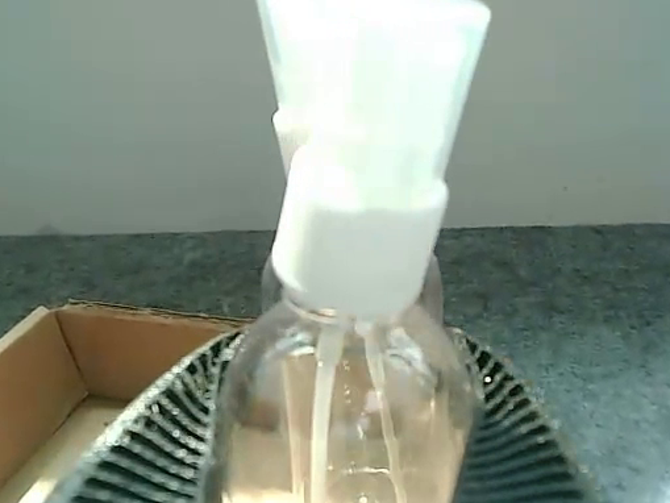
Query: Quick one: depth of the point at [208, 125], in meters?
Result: I'd say 0.300 meters.
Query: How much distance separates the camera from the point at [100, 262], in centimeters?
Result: Around 31.1 centimeters.
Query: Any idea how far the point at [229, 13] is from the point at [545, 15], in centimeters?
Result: ~14.3 centimeters
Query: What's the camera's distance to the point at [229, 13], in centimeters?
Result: Around 27.1 centimeters.
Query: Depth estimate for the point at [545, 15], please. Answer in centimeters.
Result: Around 26.1 centimeters.
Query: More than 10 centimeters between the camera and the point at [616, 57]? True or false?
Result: True
